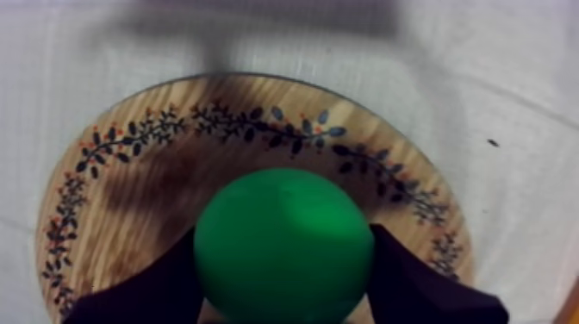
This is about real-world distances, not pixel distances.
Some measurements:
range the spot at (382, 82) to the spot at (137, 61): 134 millimeters
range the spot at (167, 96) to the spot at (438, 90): 146 millimeters
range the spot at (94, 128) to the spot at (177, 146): 51 millimeters
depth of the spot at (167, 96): 158 millimeters
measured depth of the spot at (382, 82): 171 millimeters
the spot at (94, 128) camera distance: 160 millimeters
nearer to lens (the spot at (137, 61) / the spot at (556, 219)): The spot at (137, 61)
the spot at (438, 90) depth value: 174 millimeters
